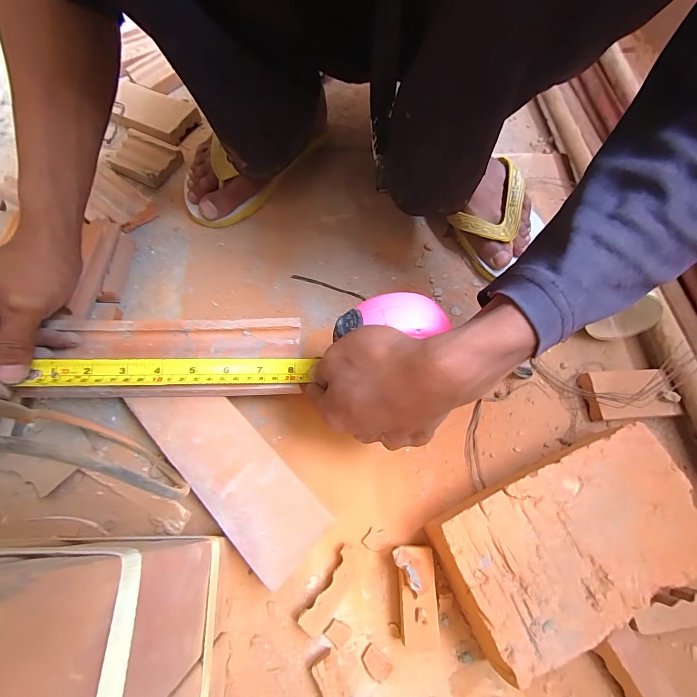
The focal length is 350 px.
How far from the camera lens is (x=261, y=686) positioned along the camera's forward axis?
0.240 metres

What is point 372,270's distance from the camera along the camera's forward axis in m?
0.392

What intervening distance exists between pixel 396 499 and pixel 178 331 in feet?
0.763

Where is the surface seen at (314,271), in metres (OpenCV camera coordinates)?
(-0.038, -0.087, 0.390)

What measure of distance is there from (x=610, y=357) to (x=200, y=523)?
1.371 ft

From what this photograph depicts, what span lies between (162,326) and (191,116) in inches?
13.80

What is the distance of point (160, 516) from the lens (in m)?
0.279

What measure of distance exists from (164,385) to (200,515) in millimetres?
110

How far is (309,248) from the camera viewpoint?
403 millimetres

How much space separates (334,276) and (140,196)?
0.793 feet

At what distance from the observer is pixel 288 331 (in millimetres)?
294

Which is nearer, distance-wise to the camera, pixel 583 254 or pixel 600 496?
pixel 583 254

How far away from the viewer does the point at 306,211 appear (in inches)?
16.80

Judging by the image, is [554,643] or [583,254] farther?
[554,643]

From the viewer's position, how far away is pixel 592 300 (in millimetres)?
161

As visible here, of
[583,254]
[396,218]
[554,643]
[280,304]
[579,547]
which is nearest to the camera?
[583,254]

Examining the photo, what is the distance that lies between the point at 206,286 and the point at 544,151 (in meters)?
0.487

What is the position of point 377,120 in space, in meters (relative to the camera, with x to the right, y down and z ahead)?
(0.029, -0.231, 0.352)

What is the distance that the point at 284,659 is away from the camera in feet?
0.814

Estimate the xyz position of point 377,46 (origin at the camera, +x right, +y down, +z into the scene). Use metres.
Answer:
(0.025, -0.262, 0.301)

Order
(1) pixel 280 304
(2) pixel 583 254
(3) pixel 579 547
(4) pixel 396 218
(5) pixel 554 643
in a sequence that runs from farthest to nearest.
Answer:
(4) pixel 396 218, (1) pixel 280 304, (3) pixel 579 547, (5) pixel 554 643, (2) pixel 583 254

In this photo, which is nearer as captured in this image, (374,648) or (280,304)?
(374,648)

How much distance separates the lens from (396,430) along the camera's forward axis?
0.214 meters
